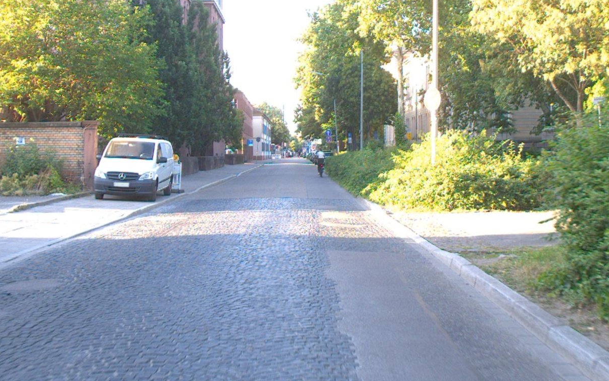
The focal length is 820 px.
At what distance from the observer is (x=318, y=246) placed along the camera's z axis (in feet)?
41.4

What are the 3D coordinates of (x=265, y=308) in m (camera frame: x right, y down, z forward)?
(-0.37, 1.06, 7.73)

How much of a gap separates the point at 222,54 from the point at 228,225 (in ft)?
179

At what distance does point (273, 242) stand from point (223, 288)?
14.4ft

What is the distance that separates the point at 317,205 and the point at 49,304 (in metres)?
14.6

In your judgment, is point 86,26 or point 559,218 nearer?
point 559,218

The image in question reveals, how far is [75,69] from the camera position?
27.5 m

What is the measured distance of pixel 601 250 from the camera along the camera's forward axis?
303 inches

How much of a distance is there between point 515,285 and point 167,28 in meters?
36.7

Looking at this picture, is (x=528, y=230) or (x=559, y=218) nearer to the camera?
(x=559, y=218)

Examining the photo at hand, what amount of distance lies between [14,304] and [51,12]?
797 inches

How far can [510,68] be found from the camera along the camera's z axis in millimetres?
30069

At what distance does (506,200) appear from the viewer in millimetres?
20558

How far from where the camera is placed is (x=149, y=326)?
22.9 feet

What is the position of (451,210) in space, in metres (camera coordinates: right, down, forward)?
(3.48, 0.45, 19.42)

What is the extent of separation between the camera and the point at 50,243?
14.0m

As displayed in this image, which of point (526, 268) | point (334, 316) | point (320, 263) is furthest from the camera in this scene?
point (320, 263)

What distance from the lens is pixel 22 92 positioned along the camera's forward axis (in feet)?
87.6

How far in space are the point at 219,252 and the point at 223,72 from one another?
58.4 meters

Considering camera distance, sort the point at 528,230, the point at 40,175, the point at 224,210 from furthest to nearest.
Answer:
1. the point at 40,175
2. the point at 224,210
3. the point at 528,230

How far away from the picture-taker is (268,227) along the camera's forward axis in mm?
15696

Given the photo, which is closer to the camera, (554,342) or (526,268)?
(554,342)

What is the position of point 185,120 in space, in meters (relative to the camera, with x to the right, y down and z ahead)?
(-6.99, -3.91, 47.93)
